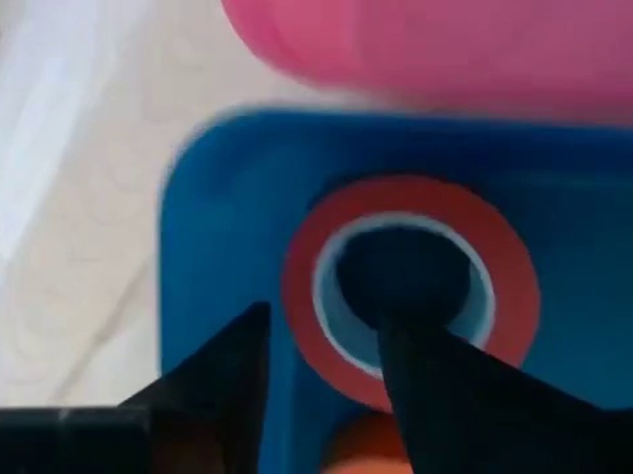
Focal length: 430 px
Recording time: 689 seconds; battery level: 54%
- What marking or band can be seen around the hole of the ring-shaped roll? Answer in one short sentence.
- A pale, whitish band lines the hole.
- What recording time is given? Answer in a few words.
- 689 seconds
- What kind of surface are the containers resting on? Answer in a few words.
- A pale, wood-like surface
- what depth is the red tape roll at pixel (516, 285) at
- approx. 4.0 inches
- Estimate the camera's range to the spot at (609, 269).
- approx. 4.6 inches
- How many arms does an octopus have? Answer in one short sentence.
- An octopus has eight arms.
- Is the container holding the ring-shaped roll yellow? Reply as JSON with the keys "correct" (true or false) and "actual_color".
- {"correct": false, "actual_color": "blue"}
